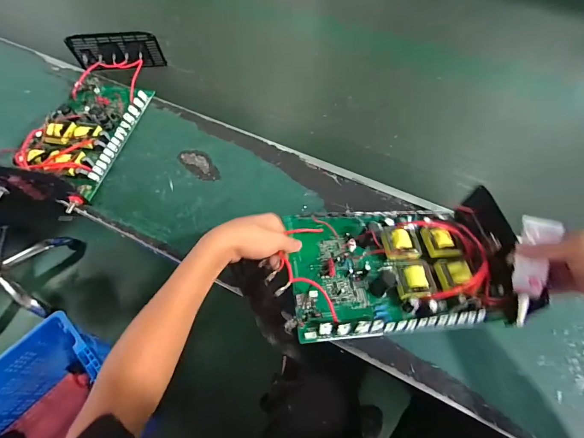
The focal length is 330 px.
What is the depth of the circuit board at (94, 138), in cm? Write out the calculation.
Endpoints: (151, 91), (86, 201)
True span ≈ 26.0 cm
Apparent span = √((151 − 86)² + (201 − 91)²) = 128 px
Distance from the camera = focal length × true span / apparent span = 330 × 26.0 / 128 = 67.0 cm
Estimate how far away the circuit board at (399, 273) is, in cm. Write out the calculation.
Endpoints: (292, 316), (548, 294)
True span ≈ 35.4 cm
Apparent span = √((548 − 292)² + (316 − 294)²) = 257 px
Distance from the camera = focal length × true span / apparent span = 330 × 35.4 / 257 = 45.5 cm
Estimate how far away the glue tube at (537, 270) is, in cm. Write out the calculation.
Endpoints: (542, 218), (521, 326)
True span ≈ 13.0 cm
Apparent span = √((542 − 521)² + (326 − 218)²) = 110 px
Distance from the camera = focal length × true span / apparent span = 330 × 13.0 / 110 = 39.0 cm
